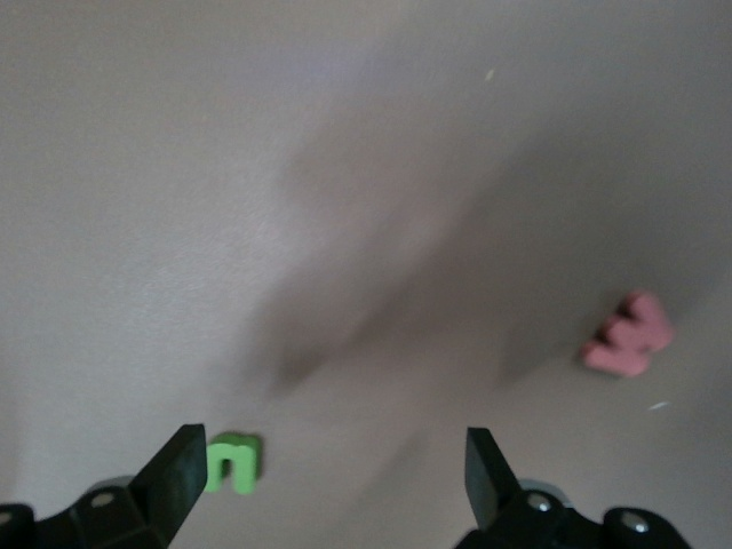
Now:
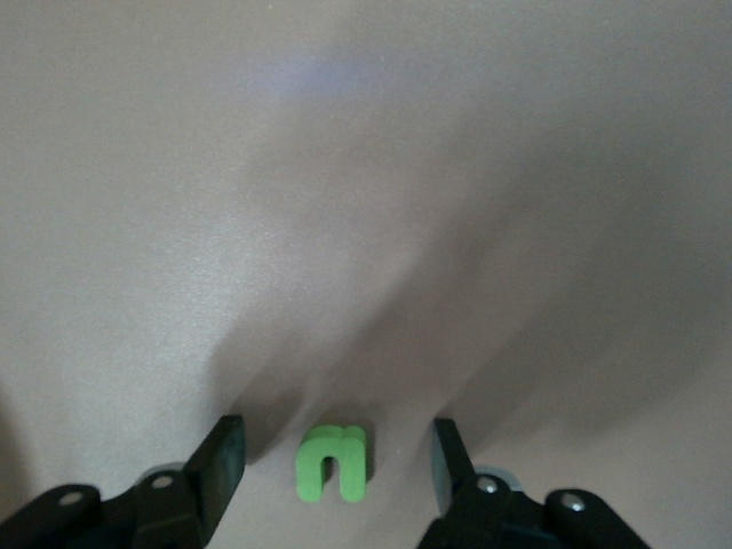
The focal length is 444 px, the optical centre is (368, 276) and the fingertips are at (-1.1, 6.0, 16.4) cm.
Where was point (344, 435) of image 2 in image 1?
[240, 443]
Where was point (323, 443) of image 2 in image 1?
[222, 448]
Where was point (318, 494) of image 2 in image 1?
[216, 487]
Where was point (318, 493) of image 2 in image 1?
[216, 486]
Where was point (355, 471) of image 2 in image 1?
[246, 471]
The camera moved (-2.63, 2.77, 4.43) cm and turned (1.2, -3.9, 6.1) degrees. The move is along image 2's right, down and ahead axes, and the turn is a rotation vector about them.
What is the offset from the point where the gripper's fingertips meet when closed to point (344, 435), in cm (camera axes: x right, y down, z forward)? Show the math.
Same point in image 1: (240, 443)
Lens distortion: small
Without the rotation = (240, 443) rotated by (-1.2, 3.9, -6.1) degrees = (290, 462)
Disparity in x = 290 - 344 = -54 px
Pixels from centre = 290 - 368 = -78 px
Depth = (focal length × move right - pixels from centre × move ahead) / disparity = (444 × (-2.63) - (-78) × 4.43) / (-54) = (-1167.72 - (-345.54)) / (-54) = -822.18 / (-54) = 15.2 cm
Right of the camera = (x - centre x) × depth / focal length = (344 - 368) × 15.2 / 444 = -0.8 cm
Down from the camera = (y - centre y) × depth / focal length = (435 - 276) × 15.2 / 444 = 5.4 cm
Offset = (right, down, depth) - fingertips = (-0.8, 5.4, 15.2) - (-1.1, 6.0, 16.4) = (0.3, -0.6, -1.2) cm
Would the fingertips close on that exact spot? yes
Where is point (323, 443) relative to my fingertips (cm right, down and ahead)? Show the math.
Same point in image 1: (222, 448)
Lens distortion: small
Without the rotation = (222, 448) rotated by (-1.2, 3.9, -6.1) degrees = (273, 468)
Disparity in x = 273 - 323 = -50 px
Pixels from centre = 273 - 368 = -95 px
Depth = (focal length × move right - pixels from centre × move ahead) / disparity = (444 × (-2.63) - (-95) × 4.43) / (-50) = (-1167.72 - (-420.85)) / (-50) = -746.87 / (-50) = 14.9 cm
Right of the camera = (x - centre x) × depth / focal length = (323 - 368) × 14.9 / 444 = -1.5 cm
Down from the camera = (y - centre y) × depth / focal length = (443 - 276) × 14.9 / 444 = 5.6 cm
Offset = (right, down, depth) - fingertips = (-1.5, 5.6, 14.9) - (-1.1, 6.0, 16.4) = (-0.4, -0.4, -1.5) cm
Would the fingertips close on that exact spot? yes
